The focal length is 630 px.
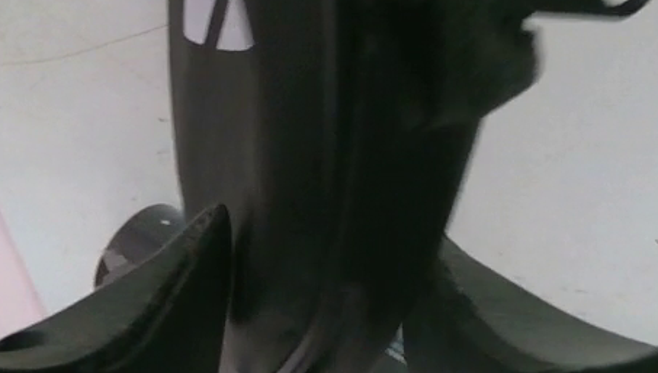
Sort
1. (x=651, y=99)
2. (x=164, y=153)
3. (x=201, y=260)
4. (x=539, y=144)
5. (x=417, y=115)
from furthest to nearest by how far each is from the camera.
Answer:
(x=164, y=153) → (x=539, y=144) → (x=651, y=99) → (x=201, y=260) → (x=417, y=115)

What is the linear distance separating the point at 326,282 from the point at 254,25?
0.046 m

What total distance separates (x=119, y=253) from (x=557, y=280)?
21.2cm

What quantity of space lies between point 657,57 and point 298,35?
15.6cm

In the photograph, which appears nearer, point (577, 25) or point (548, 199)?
point (577, 25)

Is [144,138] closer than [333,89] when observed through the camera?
No

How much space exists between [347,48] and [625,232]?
18.8cm

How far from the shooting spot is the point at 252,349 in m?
0.139

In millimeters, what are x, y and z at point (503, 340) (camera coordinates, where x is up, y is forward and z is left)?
(-18, 74, -20)

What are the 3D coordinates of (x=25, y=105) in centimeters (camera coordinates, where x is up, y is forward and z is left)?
(5.5, 41.6, 20.6)

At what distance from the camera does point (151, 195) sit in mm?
386

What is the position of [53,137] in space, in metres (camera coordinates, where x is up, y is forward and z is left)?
(0.034, 0.417, 0.187)

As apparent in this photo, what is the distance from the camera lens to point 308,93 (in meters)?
0.095

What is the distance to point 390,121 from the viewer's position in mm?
89

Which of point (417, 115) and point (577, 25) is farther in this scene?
point (577, 25)

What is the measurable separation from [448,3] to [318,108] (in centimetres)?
2.5

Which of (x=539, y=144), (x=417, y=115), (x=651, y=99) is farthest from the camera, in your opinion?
(x=539, y=144)

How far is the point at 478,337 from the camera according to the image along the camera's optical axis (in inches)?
3.02

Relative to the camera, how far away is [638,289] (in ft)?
0.797

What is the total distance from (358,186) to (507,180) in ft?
0.556

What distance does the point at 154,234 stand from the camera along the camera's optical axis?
32.9 centimetres

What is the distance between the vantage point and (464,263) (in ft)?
0.353

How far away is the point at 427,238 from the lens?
103 mm
